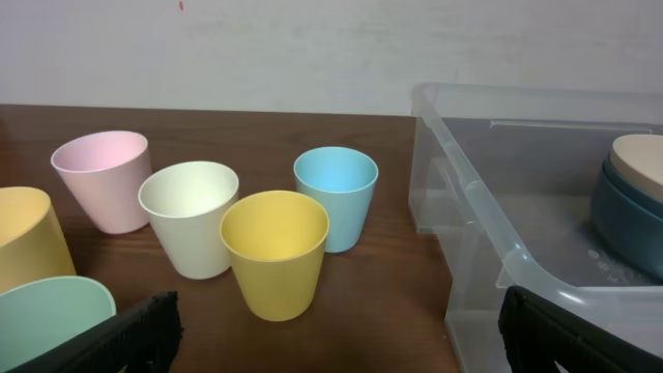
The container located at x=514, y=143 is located 35.6 centimeters from the end effector's fingertips.
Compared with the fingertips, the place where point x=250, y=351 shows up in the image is lower.
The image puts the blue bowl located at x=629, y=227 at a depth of 30.6 centimeters.
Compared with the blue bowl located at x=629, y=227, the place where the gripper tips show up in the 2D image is lower.
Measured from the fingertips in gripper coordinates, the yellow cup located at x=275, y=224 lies 4.8 centimeters to the left, 7.8 centimeters down and 16.6 centimeters forward.
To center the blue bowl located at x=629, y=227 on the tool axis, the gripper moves 27.2 centimeters to the right and 9.5 centimeters down.
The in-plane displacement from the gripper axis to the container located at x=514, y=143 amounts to 20.2 centimeters to the right and 4.9 centimeters down.
